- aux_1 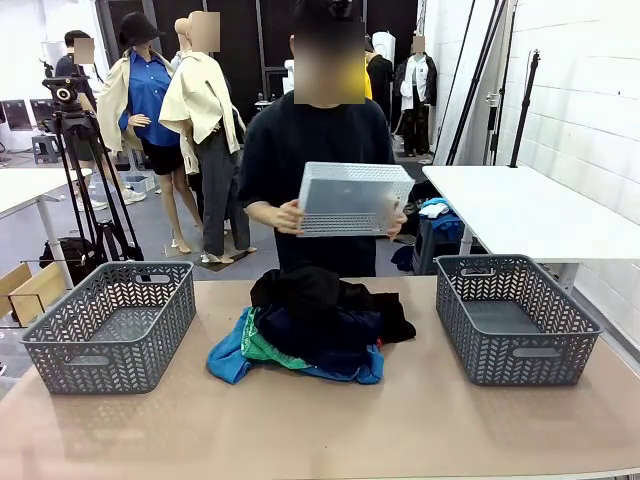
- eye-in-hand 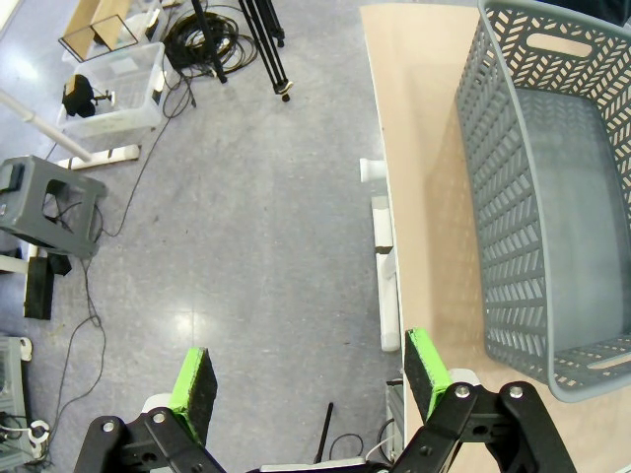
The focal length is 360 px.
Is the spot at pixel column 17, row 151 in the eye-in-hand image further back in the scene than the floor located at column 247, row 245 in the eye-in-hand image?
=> yes
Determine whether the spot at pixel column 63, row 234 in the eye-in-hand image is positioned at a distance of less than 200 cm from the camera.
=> yes
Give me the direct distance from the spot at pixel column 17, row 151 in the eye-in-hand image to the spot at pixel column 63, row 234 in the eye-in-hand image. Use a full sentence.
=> The estimated distance from the spot at pixel column 63, row 234 in the eye-in-hand image to the spot at pixel column 17, row 151 in the eye-in-hand image is 107.1 cm.
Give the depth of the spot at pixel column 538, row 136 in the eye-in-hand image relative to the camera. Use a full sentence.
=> The spot at pixel column 538, row 136 in the eye-in-hand image appears at a camera distance of 31.5 cm.
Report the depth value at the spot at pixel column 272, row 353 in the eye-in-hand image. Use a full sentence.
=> The z-distance from the camera to the spot at pixel column 272, row 353 in the eye-in-hand image is 114.9 cm.
